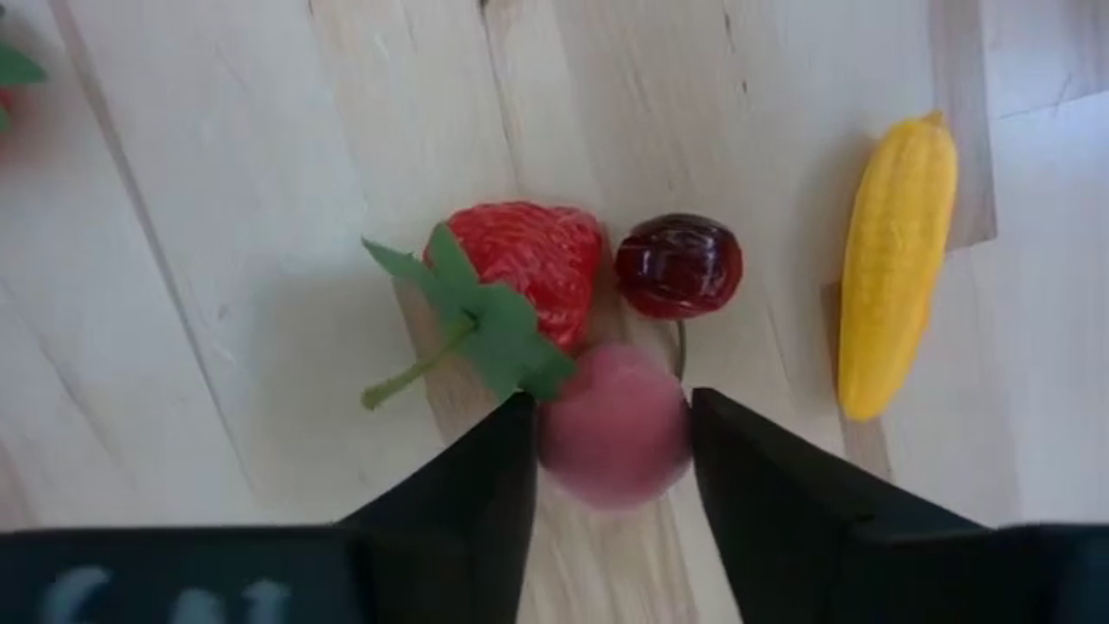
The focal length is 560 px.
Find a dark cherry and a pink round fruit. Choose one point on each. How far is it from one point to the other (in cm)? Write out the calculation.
Dark cherry: at (680, 266), depth ≈ 10.2 cm
Pink round fruit: at (610, 427), depth ≈ 9.9 cm
Gap in the image plane ≈ 3.1 cm
Depth gap = 10.2 − 9.9 = 0.3 cm
Distance = √(gap in the image plane² + depth gap²) = √(3.1² + 0.3²) = 3.1 cm
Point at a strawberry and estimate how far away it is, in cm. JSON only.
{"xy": [517, 279], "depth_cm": 9.0}
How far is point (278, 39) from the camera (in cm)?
10.5
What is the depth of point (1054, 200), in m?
0.126
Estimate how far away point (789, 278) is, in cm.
12.4
